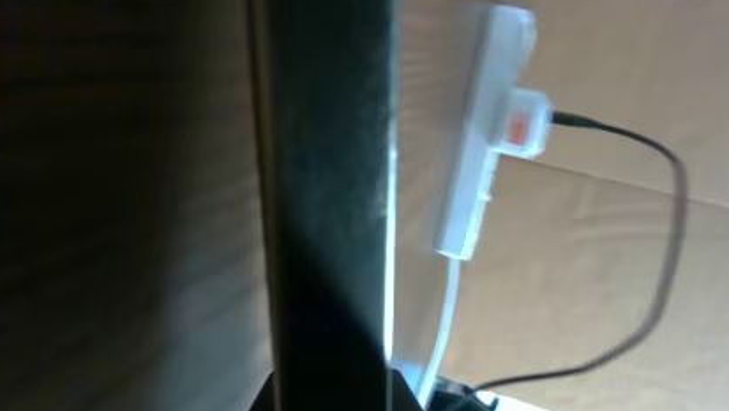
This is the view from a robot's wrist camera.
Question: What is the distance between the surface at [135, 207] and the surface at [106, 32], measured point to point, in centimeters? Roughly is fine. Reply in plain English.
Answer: Roughly 3 cm in a straight line.

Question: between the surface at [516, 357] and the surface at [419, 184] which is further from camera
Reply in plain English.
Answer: I'd go with the surface at [516, 357].

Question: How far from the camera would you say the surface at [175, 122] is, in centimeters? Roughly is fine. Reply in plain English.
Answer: Approximately 9 cm.

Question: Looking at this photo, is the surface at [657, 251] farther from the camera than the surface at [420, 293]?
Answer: Yes.

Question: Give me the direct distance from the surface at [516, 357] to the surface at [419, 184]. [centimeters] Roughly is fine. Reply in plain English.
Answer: Roughly 73 cm.

